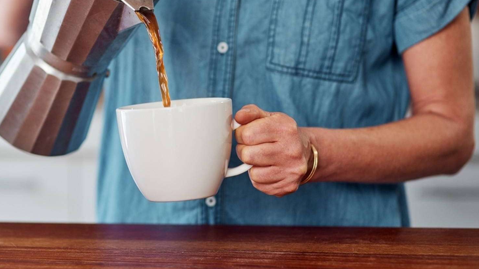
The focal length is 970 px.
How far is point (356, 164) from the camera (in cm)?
96.5
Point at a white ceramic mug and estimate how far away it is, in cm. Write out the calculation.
Position in the image: (179, 147)
Edge pixels: (121, 144), (250, 166)
Apparent span = sqrt((250 - 121)^2 + (166 - 144)^2) = 131 px
Real span: about 11.2 cm
Depth = focal length * real span / apparent span = 970 * 11.2 / 131 = 82.9 cm
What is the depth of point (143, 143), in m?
0.830
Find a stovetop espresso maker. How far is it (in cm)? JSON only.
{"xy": [73, 31], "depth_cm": 86.1}
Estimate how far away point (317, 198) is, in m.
1.080
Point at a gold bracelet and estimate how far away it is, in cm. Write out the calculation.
Position in the image: (313, 165)
Edge pixels: (306, 182), (315, 147)
Apparent span = sqrt((315 - 306)^2 + (182 - 147)^2) = 36 px
Real span: about 3.4 cm
Depth = focal length * real span / apparent span = 970 * 3.4 / 36 = 91.6 cm
